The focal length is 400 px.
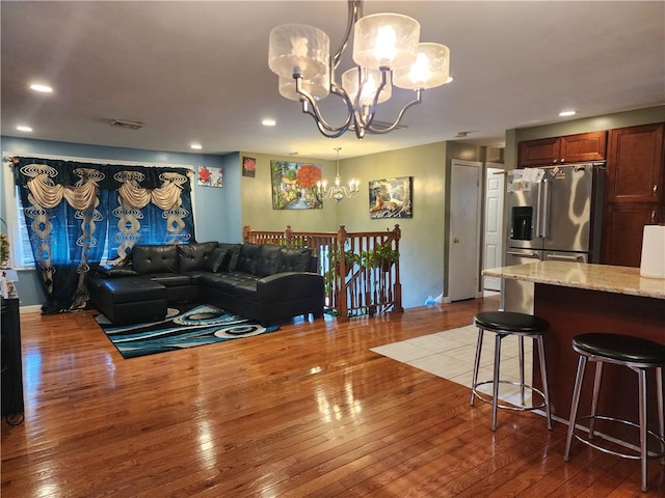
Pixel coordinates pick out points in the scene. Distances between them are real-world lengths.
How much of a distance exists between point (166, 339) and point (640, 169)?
5.11 m

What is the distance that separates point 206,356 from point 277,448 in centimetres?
169

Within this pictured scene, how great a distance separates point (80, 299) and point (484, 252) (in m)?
6.28

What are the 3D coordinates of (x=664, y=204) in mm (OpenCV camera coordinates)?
(3225, -429, 3914)

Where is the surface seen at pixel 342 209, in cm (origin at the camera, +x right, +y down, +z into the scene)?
(19, -77, 775)

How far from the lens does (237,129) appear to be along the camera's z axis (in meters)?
4.86

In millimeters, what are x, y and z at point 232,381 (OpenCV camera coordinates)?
(-771, 1018, 3096)

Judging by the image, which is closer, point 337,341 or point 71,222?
point 337,341

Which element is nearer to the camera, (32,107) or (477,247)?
(32,107)

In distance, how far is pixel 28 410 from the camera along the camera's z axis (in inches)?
104

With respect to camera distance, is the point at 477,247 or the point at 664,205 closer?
the point at 664,205

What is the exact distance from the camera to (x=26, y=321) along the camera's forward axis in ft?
16.6

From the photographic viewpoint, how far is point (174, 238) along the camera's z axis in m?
6.62

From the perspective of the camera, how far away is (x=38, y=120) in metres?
4.37

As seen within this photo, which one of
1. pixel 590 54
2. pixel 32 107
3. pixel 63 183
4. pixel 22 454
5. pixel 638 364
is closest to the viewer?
pixel 638 364

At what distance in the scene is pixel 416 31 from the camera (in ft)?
5.55

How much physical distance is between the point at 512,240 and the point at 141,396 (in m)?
4.21

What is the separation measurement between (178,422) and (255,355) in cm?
121

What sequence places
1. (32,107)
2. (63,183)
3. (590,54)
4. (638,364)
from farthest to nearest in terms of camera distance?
(63,183), (32,107), (590,54), (638,364)

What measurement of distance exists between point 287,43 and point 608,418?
8.24 ft

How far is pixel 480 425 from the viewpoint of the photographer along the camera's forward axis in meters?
2.43

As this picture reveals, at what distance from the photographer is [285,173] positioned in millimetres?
7082

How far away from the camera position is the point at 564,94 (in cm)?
356
